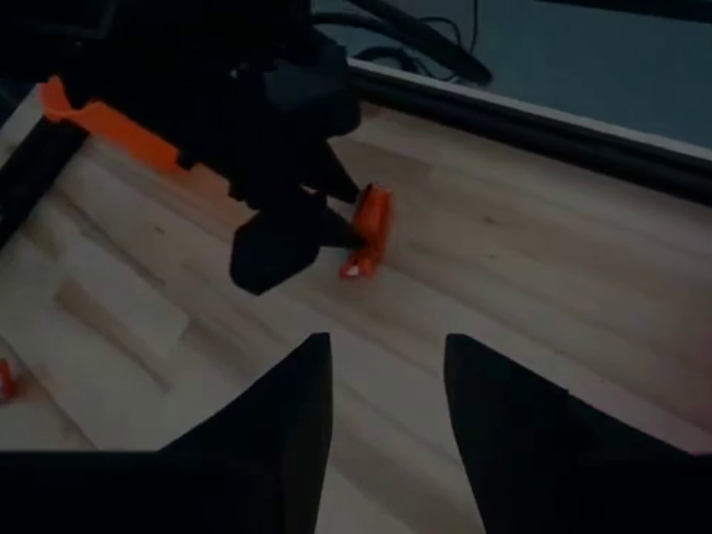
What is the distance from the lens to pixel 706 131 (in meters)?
1.180

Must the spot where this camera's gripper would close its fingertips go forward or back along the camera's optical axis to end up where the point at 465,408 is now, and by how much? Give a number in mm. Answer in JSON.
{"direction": "back", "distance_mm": 17}

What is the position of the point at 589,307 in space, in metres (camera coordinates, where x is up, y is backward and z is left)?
(-0.027, -0.314, -0.152)

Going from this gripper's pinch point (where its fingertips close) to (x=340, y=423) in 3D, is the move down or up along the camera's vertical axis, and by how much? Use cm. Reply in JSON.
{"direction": "down", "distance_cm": 9.2}

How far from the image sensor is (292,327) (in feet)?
1.256

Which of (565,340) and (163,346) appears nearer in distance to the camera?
(565,340)

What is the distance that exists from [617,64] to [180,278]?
4.532ft

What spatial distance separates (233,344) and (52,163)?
1.209ft

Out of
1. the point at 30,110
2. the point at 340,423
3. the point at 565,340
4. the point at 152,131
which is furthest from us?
the point at 30,110

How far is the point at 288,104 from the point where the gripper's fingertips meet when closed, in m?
0.212

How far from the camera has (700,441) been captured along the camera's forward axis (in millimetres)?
267

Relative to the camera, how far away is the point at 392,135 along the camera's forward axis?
0.424 m

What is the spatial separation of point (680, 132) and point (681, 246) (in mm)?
1121

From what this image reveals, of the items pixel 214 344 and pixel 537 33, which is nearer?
pixel 214 344

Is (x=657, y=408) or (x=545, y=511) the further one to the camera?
(x=657, y=408)

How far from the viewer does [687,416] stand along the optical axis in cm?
27.4

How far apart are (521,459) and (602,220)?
306mm

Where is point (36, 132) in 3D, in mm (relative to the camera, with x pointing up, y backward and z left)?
(169, -594, 402)

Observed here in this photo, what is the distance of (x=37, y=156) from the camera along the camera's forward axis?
576 millimetres

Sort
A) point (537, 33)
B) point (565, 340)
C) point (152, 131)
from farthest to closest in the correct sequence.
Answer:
point (537, 33) > point (565, 340) > point (152, 131)

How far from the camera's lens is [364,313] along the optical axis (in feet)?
1.204

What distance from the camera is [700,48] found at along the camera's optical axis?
1269 millimetres

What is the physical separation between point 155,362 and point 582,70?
1.406m

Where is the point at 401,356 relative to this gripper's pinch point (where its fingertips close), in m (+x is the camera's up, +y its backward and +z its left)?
(-0.045, -0.235, -0.023)

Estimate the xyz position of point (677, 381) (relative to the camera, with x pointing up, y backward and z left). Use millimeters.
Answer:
(-67, -282, -188)

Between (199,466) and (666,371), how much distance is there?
0.322 metres

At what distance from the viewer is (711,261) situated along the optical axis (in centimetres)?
30.0
